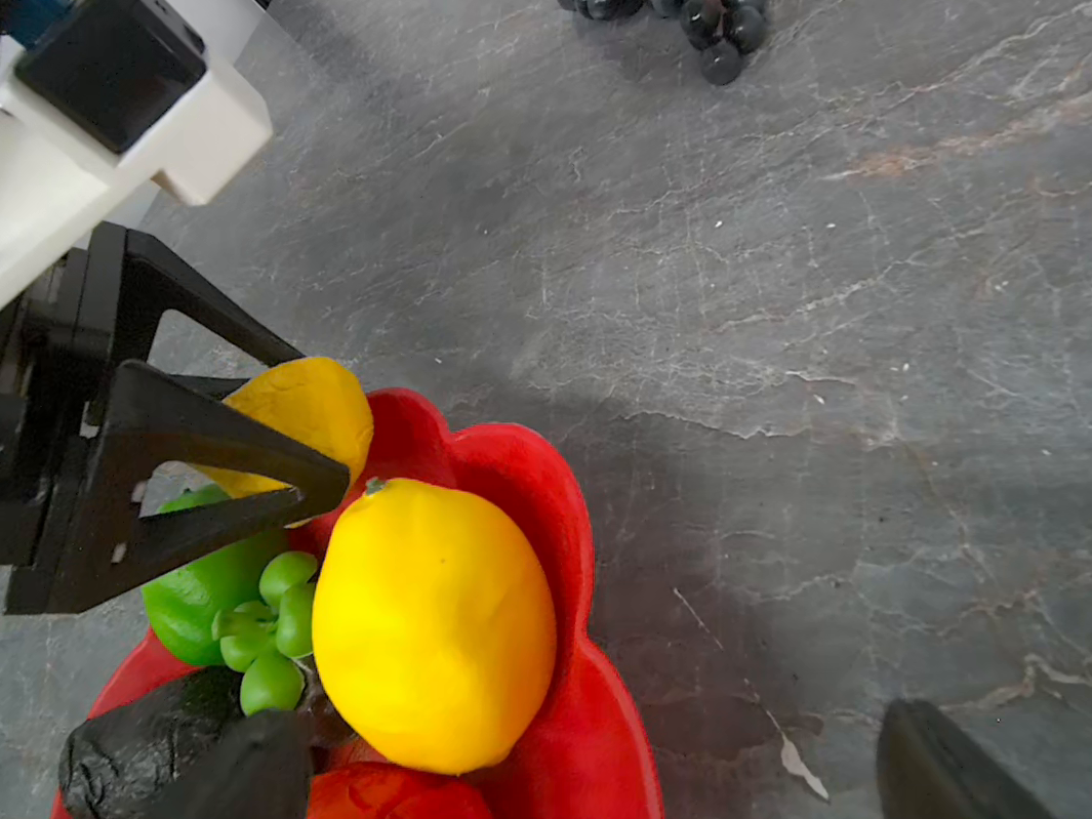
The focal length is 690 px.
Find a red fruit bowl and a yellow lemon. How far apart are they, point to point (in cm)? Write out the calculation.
Red fruit bowl: pixel (573, 791), depth ≈ 20.6 cm
Yellow lemon: pixel (437, 612), depth ≈ 18.6 cm
Difference in the image plane ≈ 6.9 cm
Depth difference = 20.6 − 18.6 = 2.0 cm
Distance = √(difference in the image plane² + depth difference²) = √(6.9² + 2.0²) = 7.2 cm
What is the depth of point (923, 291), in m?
0.227
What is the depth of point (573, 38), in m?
0.409
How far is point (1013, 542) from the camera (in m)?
0.183
